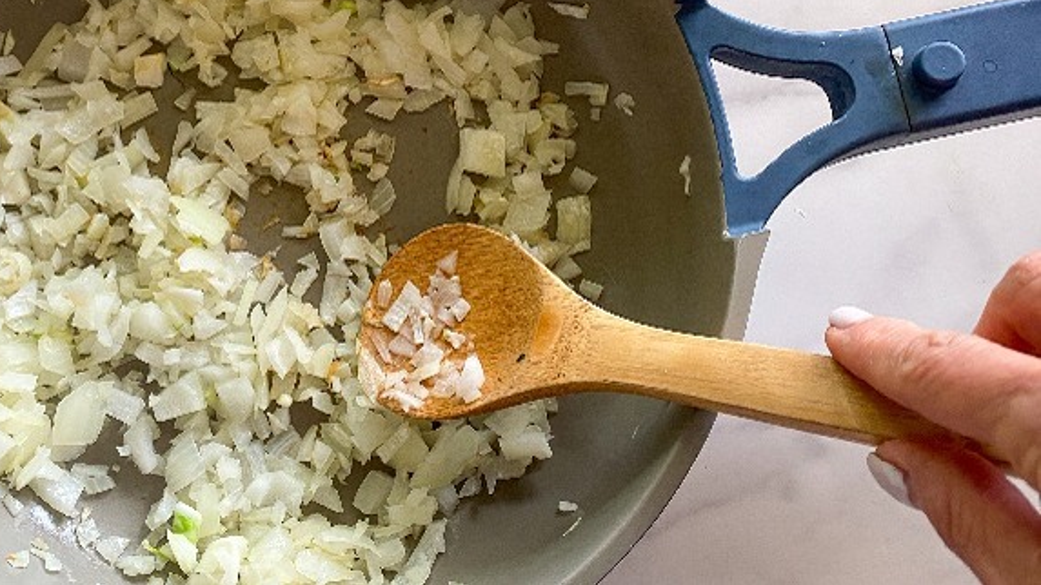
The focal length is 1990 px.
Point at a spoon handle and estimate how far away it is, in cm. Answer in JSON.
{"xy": [745, 382], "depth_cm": 51.0}
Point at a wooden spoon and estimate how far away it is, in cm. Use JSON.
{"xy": [614, 349], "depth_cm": 53.2}
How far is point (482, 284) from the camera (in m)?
0.56
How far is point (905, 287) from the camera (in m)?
0.61
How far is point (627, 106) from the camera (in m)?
0.60
